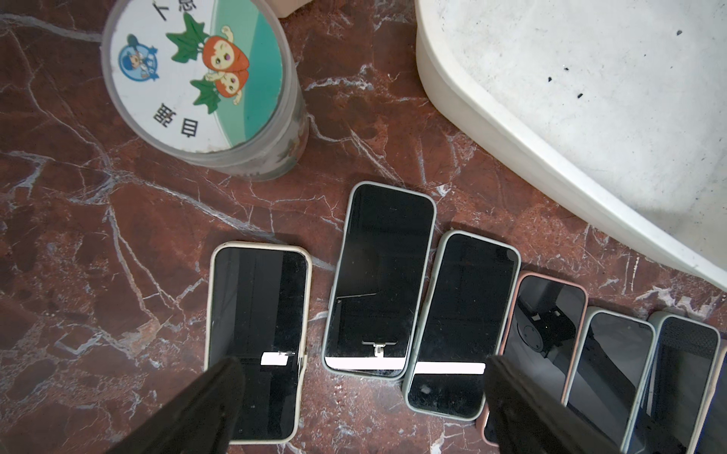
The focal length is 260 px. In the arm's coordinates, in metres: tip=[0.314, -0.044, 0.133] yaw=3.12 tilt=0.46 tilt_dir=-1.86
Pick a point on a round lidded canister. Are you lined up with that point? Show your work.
Round lidded canister: pixel (197, 78)
Spot straight below the gripper: (344, 286)
Error right in the picture ≈ -0.071 m
Error up in the picture ≈ 0.114 m
Picture right, in the arm's axes = (cos(yaw), sin(yaw)) = (cos(3.12), sin(3.12)) = (-1.000, 0.022)
Picture up, in the arm's axes = (-sin(yaw), cos(yaw)) = (-0.022, -1.000)
Move = error right × picture right + error up × picture up = -0.071 × (-1.000, 0.022) + 0.114 × (-0.022, -1.000) = (0.068, -0.116) m
Goal = tip + move = (0.314, -0.044) + (0.068, -0.116) = (0.382, -0.160) m
Length of the move = √(0.068² + (-0.116)²) = 0.134 m
Lined up (within 0.02 m)? 0.134 ≥ 0.02, so no
